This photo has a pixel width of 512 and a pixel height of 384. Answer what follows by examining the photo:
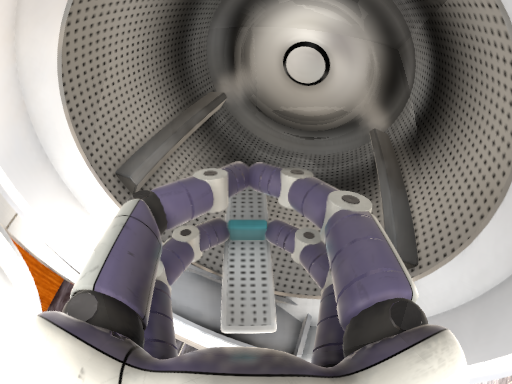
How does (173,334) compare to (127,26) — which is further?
(127,26)

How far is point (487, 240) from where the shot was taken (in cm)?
6.5

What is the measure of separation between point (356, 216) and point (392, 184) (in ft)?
0.798

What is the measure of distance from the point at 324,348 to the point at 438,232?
0.207 m

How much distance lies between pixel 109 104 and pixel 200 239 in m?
0.237

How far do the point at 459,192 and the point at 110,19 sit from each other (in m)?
0.458

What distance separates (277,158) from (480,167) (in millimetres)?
434

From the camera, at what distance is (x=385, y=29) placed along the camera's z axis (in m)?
0.263

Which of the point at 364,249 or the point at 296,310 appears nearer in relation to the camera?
the point at 364,249

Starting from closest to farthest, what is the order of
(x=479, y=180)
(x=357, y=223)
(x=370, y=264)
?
(x=370, y=264), (x=357, y=223), (x=479, y=180)

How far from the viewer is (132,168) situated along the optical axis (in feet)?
0.877

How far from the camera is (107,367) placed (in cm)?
2.6

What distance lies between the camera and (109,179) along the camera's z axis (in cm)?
25.5

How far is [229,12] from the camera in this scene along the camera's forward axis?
33.3 cm

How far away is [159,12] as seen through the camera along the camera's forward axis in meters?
0.210

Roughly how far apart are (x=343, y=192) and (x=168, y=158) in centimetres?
31.9

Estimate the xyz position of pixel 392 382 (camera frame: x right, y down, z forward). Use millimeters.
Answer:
(29, 41, 25)

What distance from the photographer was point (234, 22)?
0.349m

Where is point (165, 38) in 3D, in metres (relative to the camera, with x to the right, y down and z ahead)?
(-0.155, -0.262, 0.270)

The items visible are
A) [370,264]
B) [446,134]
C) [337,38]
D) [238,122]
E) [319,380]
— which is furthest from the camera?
[238,122]

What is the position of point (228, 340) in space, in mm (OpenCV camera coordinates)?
(-28, 153, 178)

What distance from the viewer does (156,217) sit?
109 millimetres

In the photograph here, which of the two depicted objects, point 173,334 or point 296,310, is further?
point 296,310
